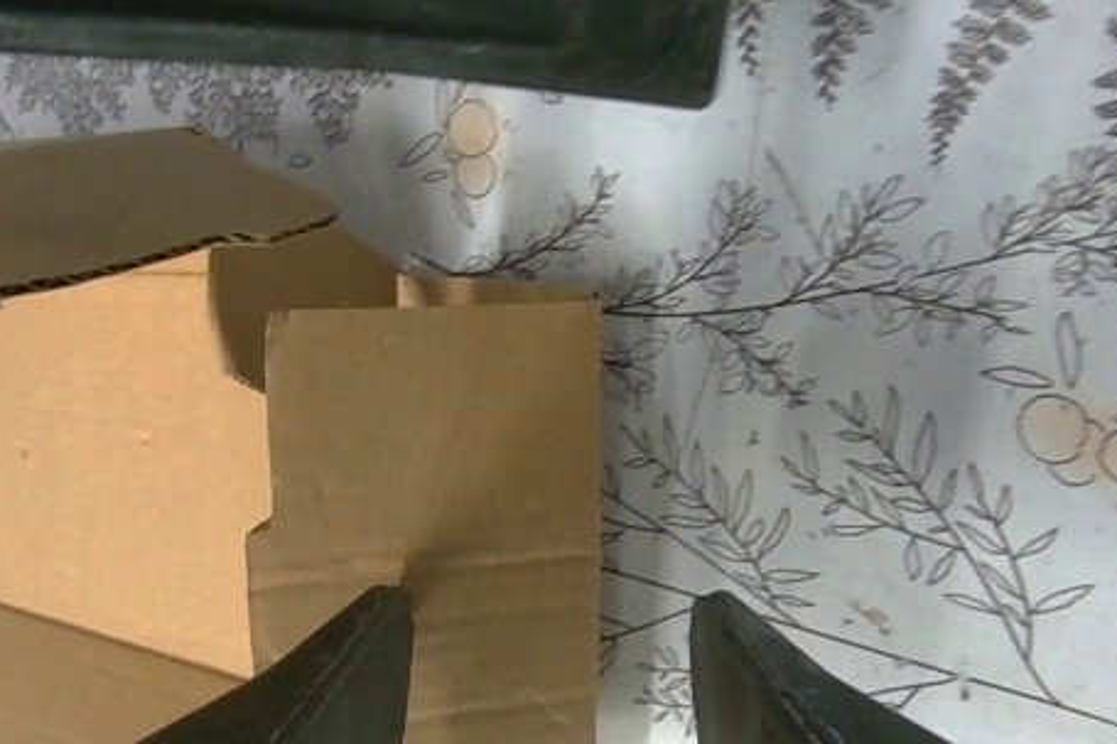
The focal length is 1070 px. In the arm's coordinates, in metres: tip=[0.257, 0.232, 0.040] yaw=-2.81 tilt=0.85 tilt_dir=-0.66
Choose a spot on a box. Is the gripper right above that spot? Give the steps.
Box: at (35, 376)
Going straight down, the gripper lands at: (600, 586)
Gap right in the picture ≈ -0.171 m
Gap up in the picture ≈ 0.022 m
Picture right, in the arm's axes = (cos(yaw), sin(yaw)) = (cos(-2.81), sin(-2.81)) = (-0.946, -0.326)
Picture up, in the arm's axes = (-sin(yaw), cos(yaw)) = (0.326, -0.946)
Move = gap right · picture right + gap up · picture up = -0.171 · (-0.946, -0.326) + 0.022 · (0.326, -0.946) = (0.169, 0.035) m
Target = tip + move = (0.257, 0.232) + (0.169, 0.035) = (0.426, 0.267) m
Length of the move = √(0.169² + 0.035²) = 0.173 m
Lined up (within 0.02 m)? 0.173 ≥ 0.02, so no
